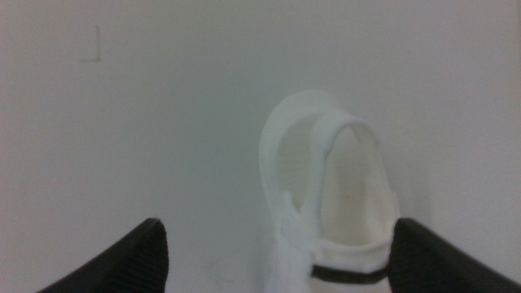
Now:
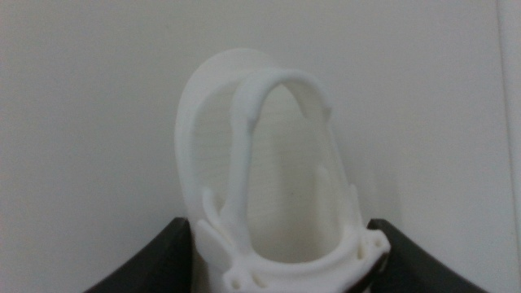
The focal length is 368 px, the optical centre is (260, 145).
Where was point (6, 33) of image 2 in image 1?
[146, 72]
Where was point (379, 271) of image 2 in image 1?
on the gripper
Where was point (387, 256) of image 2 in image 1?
on the gripper
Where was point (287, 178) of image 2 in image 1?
[337, 181]
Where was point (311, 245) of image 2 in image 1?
[354, 233]
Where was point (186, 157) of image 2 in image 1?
[265, 162]
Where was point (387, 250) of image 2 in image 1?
on the gripper
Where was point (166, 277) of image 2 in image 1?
on the gripper
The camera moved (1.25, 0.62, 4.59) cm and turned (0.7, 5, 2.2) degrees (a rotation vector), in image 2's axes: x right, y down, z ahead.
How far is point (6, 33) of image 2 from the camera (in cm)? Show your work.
In image 1: (146, 72)
Lens distortion: small
With the camera's turn undone = (146, 72) rotated by (-0.7, -5, -2.2) degrees = (107, 80)
Shift in x = 107 - 6 = 101 px
Pixels from centre = 107 - 260 = -153 px
Depth = (focal length * move right - pixels from centre * move ahead) / shift = (368 * 1.25 - (-153) * 4.59) / 101 = (460 - (-702.27)) / 101 = 1162.27 / 101 = 11.5 cm
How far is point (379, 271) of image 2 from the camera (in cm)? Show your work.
In image 1: it moves with the camera, so can't triangulate
Depth: about 10.3 cm
